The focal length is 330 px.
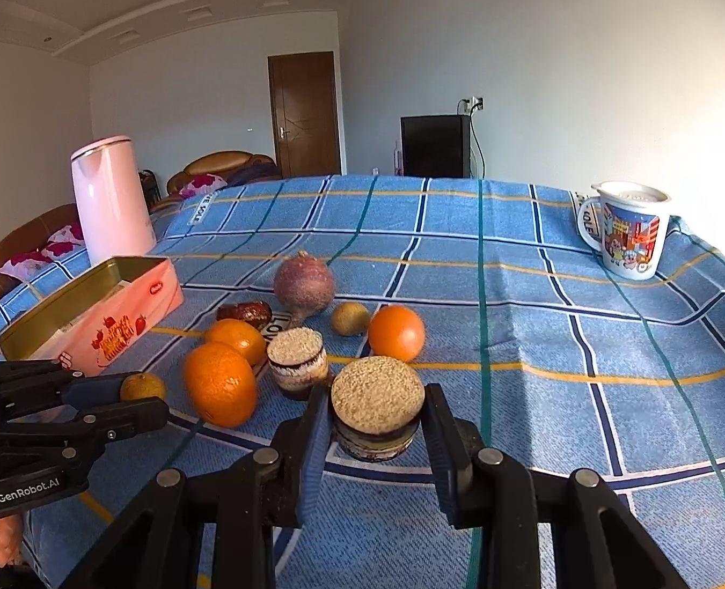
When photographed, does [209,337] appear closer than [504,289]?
Yes

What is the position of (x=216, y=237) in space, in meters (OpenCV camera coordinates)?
(-0.226, -0.089, 0.472)

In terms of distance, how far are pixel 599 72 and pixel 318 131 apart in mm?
3911

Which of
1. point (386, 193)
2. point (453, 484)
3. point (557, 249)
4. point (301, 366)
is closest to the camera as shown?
point (453, 484)

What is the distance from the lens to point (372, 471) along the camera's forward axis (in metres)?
0.14

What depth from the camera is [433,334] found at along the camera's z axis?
224 millimetres

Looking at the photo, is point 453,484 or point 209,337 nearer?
point 453,484

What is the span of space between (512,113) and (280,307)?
1.53 m

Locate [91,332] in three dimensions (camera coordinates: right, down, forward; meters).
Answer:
(-0.220, 0.028, 0.199)

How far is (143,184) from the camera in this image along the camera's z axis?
10.559 ft

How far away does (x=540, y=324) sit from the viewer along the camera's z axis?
0.719 feet

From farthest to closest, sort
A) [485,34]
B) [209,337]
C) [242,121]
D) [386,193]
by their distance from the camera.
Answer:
[242,121], [485,34], [386,193], [209,337]

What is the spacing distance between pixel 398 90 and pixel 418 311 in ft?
8.85

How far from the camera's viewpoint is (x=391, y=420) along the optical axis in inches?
3.98

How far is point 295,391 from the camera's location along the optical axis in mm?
178

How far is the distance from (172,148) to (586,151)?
4.37 m

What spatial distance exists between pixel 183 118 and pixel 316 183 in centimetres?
419.1

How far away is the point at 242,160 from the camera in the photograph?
3516 mm

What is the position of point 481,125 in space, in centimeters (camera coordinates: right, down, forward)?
(62.8, -91.3, 152.2)

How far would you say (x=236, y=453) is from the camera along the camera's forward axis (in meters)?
0.15

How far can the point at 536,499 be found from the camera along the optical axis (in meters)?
0.06

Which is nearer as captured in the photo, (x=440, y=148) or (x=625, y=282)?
(x=625, y=282)

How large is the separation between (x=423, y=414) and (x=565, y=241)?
0.36 m
